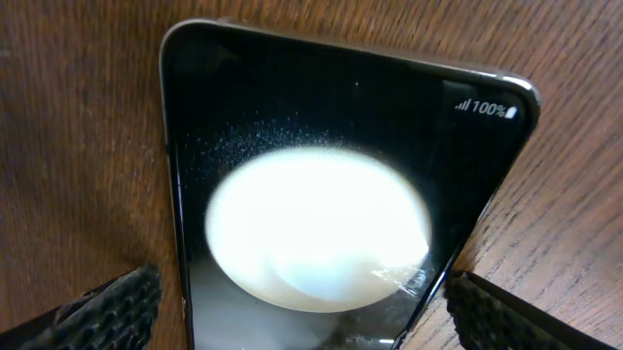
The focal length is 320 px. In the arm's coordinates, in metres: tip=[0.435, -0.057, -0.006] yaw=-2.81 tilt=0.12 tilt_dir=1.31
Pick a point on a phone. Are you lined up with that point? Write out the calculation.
Phone: at (321, 146)
Spot straight below the gripper: (308, 287)
Offset right in the picture ≈ 0.002 m
Offset up in the picture ≈ 0.049 m
Picture right, in the arm's axes = (cos(yaw), sin(yaw)) = (cos(-2.81), sin(-2.81)) = (-0.946, -0.326)
Picture up, in the arm's axes = (-sin(yaw), cos(yaw)) = (0.326, -0.946)
Move = offset right × picture right + offset up × picture up = 0.002 × (-0.946, -0.326) + 0.049 × (0.326, -0.946) = (0.014, -0.047) m
Goal = tip + move = (0.435, -0.057) + (0.014, -0.047) = (0.449, -0.104) m
Length of the move = √(0.014² + (-0.047)²) = 0.049 m
Lined up (within 0.02 m)? 0.049 ≥ 0.02, so no
